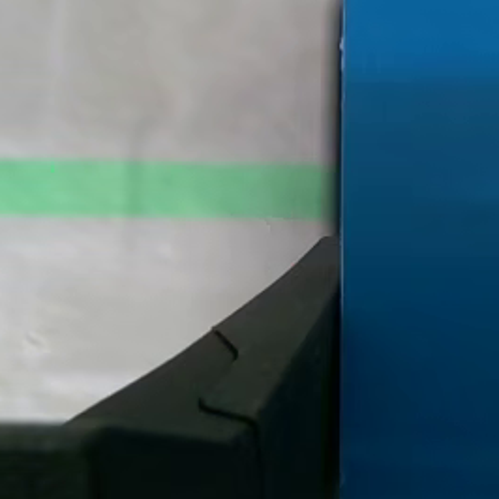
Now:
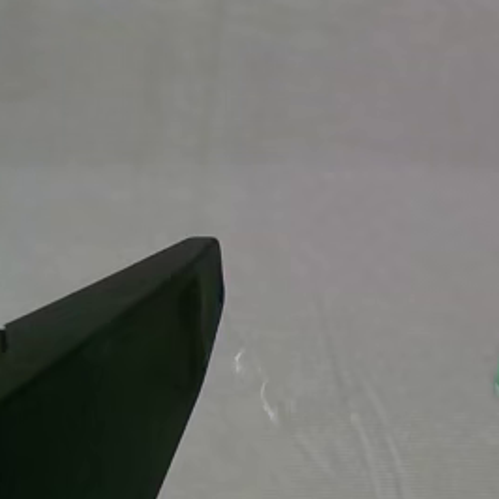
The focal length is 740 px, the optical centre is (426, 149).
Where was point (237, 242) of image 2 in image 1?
out of view
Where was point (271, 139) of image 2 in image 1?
out of view
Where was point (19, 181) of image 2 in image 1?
out of view
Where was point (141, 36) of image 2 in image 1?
out of view
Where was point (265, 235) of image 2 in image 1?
out of view
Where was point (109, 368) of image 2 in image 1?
on the gripper
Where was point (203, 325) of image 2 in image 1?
on the gripper
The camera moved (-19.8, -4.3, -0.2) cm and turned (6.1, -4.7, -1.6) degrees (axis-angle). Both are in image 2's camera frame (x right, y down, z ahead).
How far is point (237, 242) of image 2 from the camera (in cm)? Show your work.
In image 1: out of view, so can't triangulate
Estimated depth ≈ 27.0 cm
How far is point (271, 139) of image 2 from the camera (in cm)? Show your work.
In image 1: out of view, so can't triangulate
Estimated depth ≈ 28.1 cm
